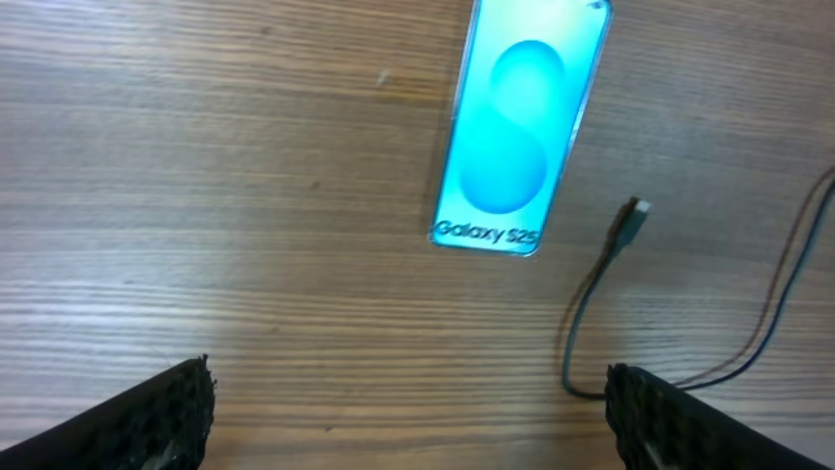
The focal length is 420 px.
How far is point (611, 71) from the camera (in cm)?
23.5
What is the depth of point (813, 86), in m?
0.257
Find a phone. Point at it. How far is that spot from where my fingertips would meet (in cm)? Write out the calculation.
Where the fingertips would meet: pixel (414, 386), depth ≈ 9.5 cm
Phone: pixel (535, 41), depth ≈ 21.5 cm
Ahead = object depth − fingertip depth = 21.5 − 9.5 = 12.0 cm
Right of the fingertips ≈ 6.1 cm
Down from the fingertips ≈ -13.3 cm
Distance = √(ahead² + right² + down²) = √(12.0² + 6.1² + (-13.3)²) = 18.9 cm
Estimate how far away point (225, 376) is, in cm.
28.5
